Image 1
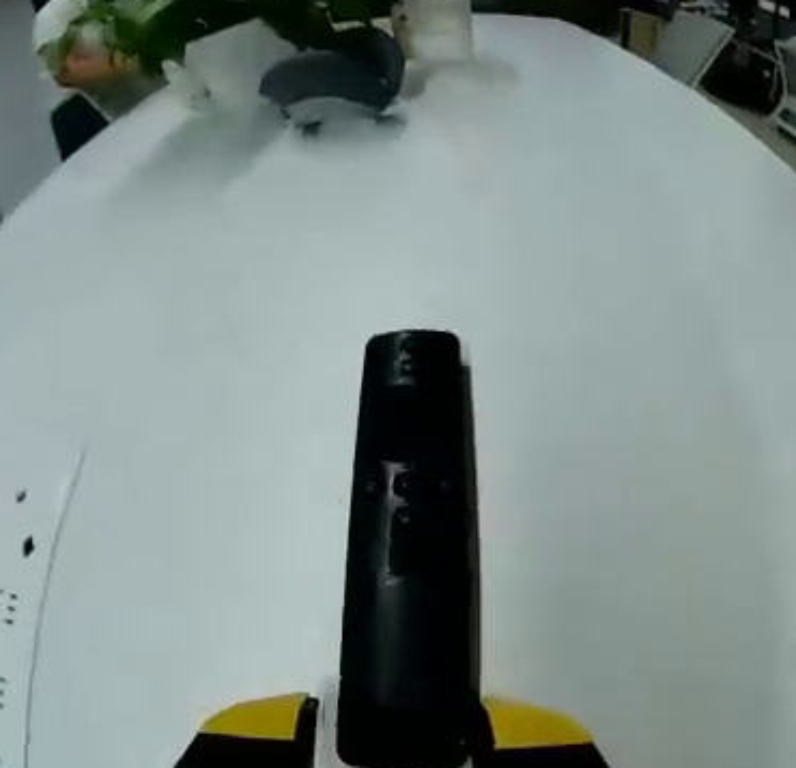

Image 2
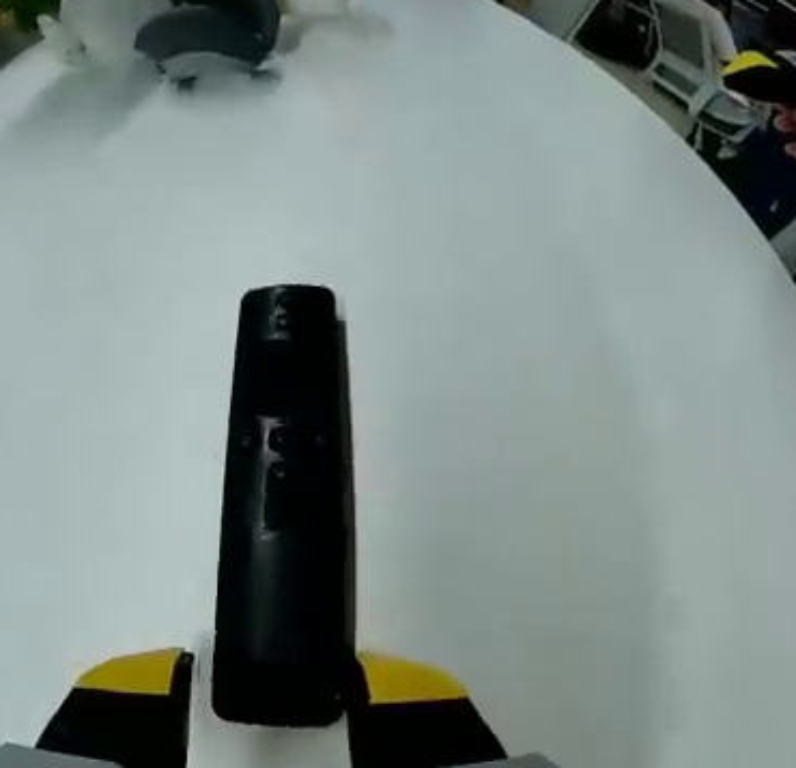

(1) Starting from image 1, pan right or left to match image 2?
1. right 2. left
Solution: 1.
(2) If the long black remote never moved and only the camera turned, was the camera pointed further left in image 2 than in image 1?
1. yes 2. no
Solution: 2.
